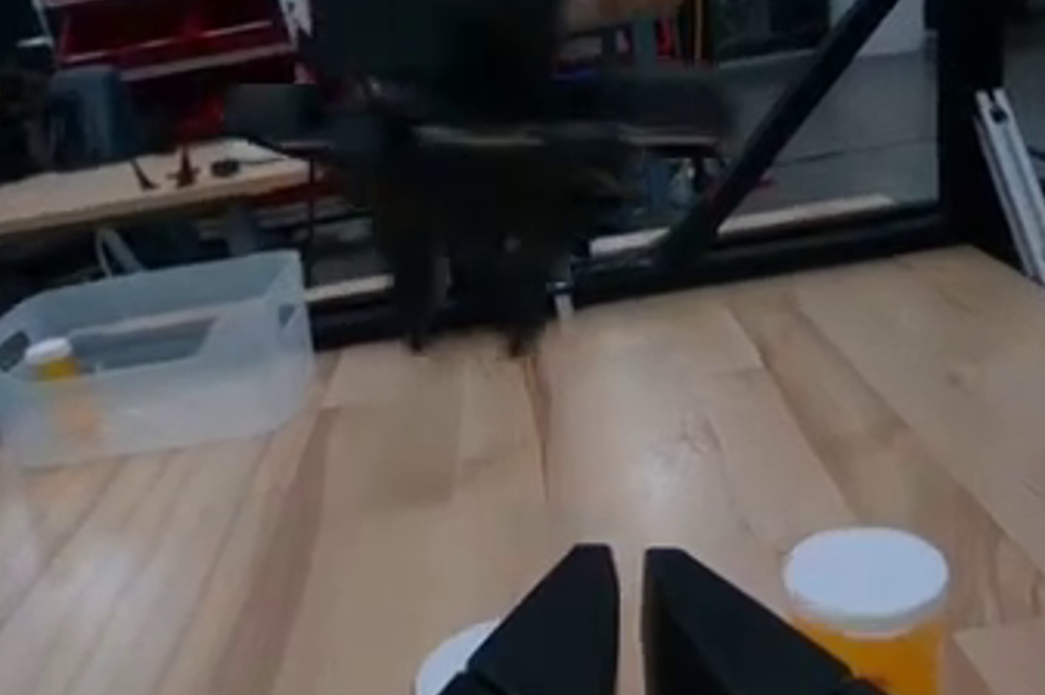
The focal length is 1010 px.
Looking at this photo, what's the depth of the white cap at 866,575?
roughly 28.7 cm
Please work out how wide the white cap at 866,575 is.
roughly 4.4 cm
